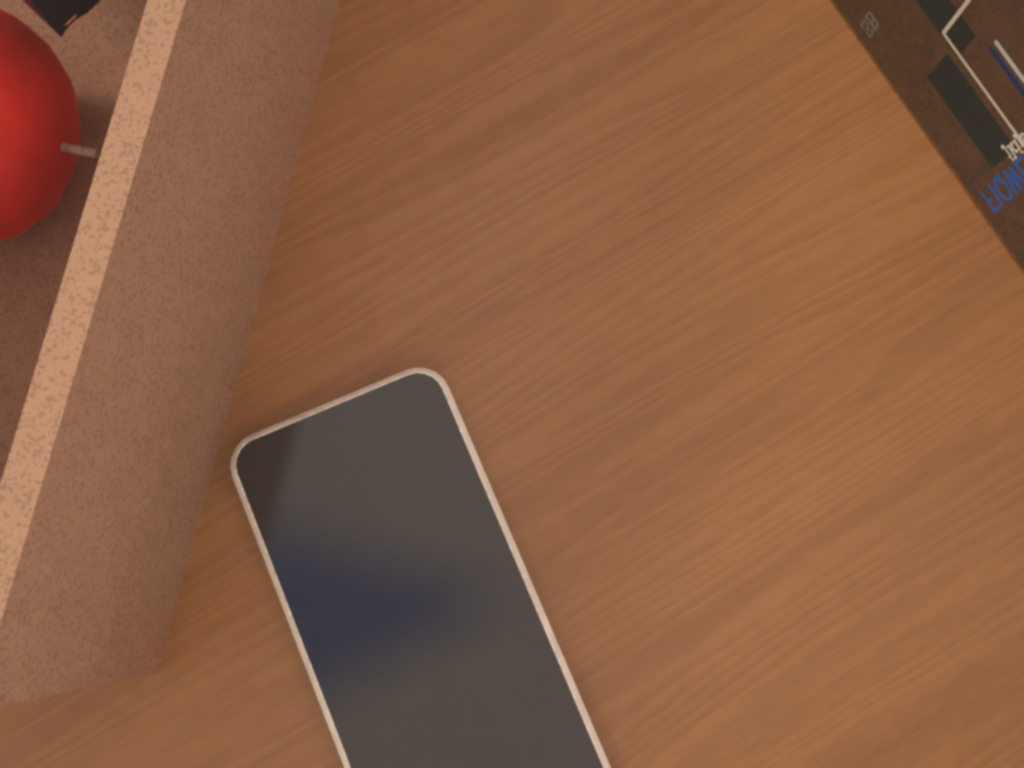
[INFO] front-most of the surface at (156, 572), the surface at (25, 8): The surface at (156, 572)
[INFO] sensor-to-surface at (725, 621) distance: 34.5 centimetres
[INFO] closer to viewer the surface at (147, 381) vs the surface at (466, 576): The surface at (147, 381)
[INFO] the surface at (388, 667) z distance from camera: 33.4 centimetres
[INFO] estimated depth of the surface at (625, 429): 35.6 centimetres
